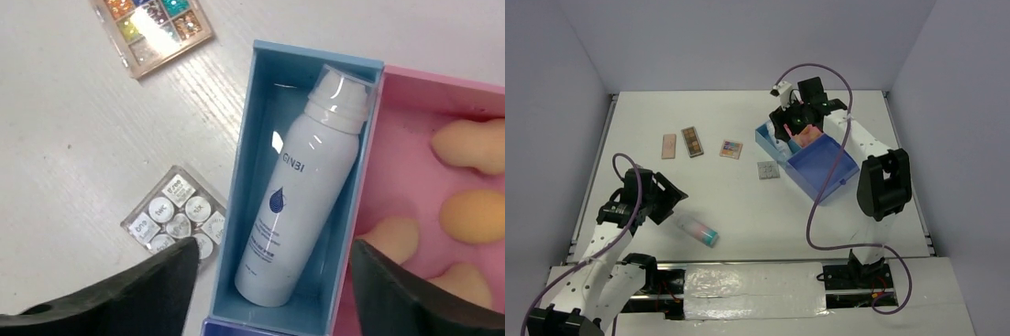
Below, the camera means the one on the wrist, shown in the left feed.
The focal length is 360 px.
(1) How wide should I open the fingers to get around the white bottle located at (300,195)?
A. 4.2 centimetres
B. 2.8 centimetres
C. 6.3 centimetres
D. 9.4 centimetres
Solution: A
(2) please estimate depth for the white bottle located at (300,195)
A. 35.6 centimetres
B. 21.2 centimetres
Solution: B
